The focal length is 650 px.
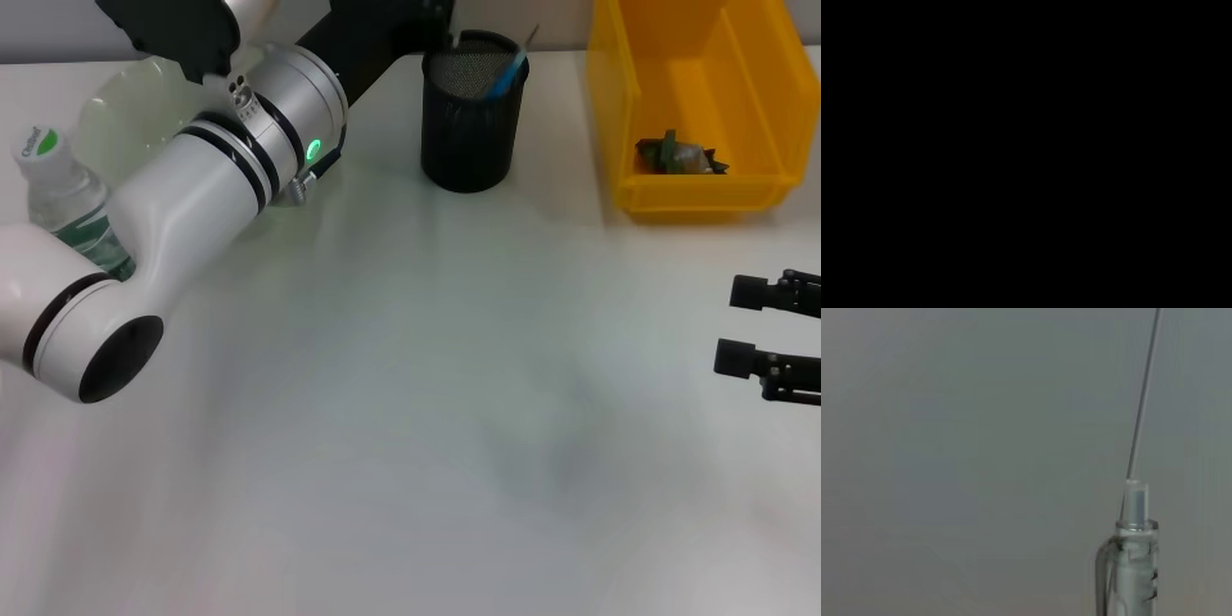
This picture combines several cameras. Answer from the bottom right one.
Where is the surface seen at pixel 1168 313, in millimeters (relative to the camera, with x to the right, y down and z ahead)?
(89, -94, 421)

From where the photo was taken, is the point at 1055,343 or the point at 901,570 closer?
the point at 901,570

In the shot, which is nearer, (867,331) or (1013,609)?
(867,331)

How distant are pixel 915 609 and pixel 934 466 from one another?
0.237 feet

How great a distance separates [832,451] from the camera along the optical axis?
0.948 ft

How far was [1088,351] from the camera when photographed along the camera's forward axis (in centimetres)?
38.1

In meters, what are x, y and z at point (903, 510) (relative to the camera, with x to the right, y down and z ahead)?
(-0.060, 0.024, 0.316)

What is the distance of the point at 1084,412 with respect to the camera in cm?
38.4

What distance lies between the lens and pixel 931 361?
31.5 cm

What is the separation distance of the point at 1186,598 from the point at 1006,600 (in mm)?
160

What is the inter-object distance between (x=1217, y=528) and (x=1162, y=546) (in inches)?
2.38

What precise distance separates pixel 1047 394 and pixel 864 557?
0.135 meters

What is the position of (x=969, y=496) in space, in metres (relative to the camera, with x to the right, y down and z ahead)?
(-0.030, 0.018, 0.340)

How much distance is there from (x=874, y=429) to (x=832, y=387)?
28 mm

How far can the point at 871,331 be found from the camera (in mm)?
293

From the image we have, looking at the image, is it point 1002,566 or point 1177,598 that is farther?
point 1177,598

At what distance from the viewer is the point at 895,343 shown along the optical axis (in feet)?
0.989

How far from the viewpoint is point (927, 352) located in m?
0.313

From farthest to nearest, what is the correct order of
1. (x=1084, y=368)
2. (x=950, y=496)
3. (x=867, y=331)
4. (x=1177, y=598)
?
(x=1177, y=598), (x=1084, y=368), (x=950, y=496), (x=867, y=331)

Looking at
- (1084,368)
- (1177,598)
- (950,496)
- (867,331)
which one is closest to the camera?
(867,331)

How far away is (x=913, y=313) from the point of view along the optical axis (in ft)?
1.003

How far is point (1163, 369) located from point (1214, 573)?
160 mm

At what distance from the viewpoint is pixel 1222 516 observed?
0.487 metres
